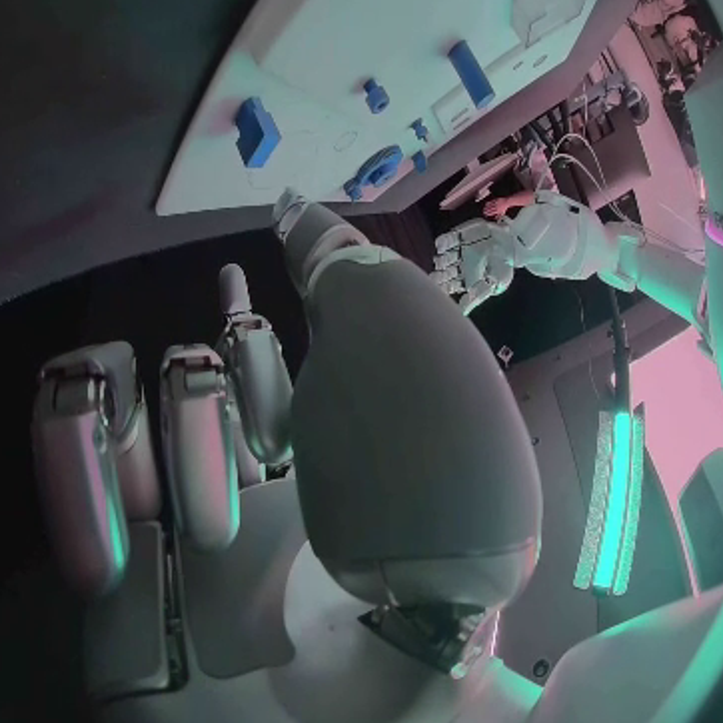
Point 322,68 sits 9.6 centimetres from the camera.
Comparing point 538,258 and point 204,162, the smaller distance from the camera belongs to point 204,162.
The distance from the camera to point 510,240 exceeds that to point 284,48 by 28.4 centimetres.
Point 146,154 is more remote from the camera than point 94,106 by 4.2 centimetres.
